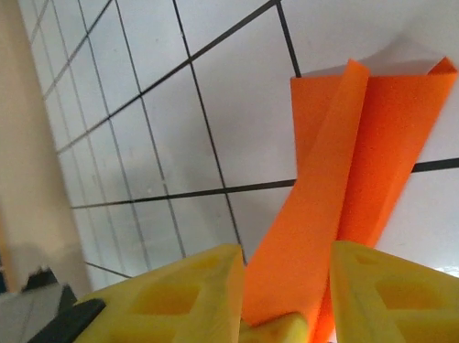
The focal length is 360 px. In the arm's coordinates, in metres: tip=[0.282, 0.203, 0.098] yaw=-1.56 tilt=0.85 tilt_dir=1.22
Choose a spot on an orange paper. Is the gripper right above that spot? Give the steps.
Orange paper: at (287, 273)
Spot straight below the gripper: (435, 180)
Gap right in the picture ≈ -0.071 m
Gap up in the picture ≈ -0.066 m
Picture right, in the arm's axes = (cos(yaw), sin(yaw)) = (cos(-1.56), sin(-1.56)) = (0.011, -1.000)
Picture up, in the arm's axes = (-sin(yaw), cos(yaw)) = (1.000, 0.011)
Move = gap right · picture right + gap up · picture up = -0.071 · (0.011, -1.000) + (-0.066) · (1.000, 0.011) = (-0.067, 0.070) m
Goal = tip + move = (0.282, 0.203) + (-0.067, 0.070) = (0.215, 0.273) m
Length of the move = √((-0.067)² + 0.070²) = 0.097 m
Lined up (within 0.02 m)? 0.097 ≥ 0.02, so no
